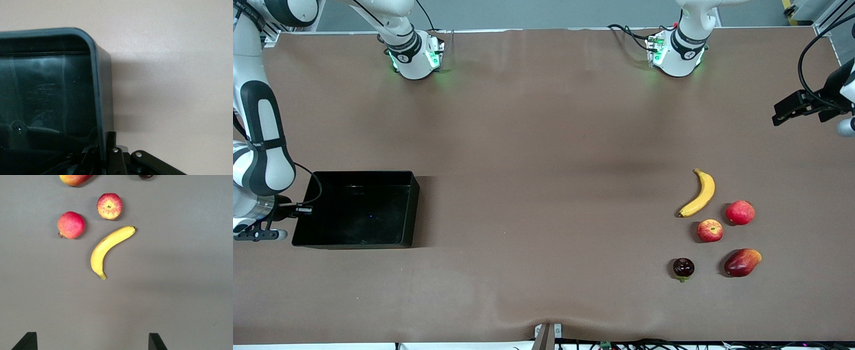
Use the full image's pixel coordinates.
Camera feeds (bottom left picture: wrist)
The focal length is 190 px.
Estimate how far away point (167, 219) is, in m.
0.58
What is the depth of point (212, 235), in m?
0.58
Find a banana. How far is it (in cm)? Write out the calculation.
Position in the image: (101, 251)
Edge pixels: (94, 272), (123, 226)
Span in the image = √((123 - 94)² + (272 - 226)²) = 54 px
Actual span ≈ 16.6 cm
Depth = focal length × actual span / span in the image = 190 × 16.6 / 54 = 58.4 cm
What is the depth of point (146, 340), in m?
0.68
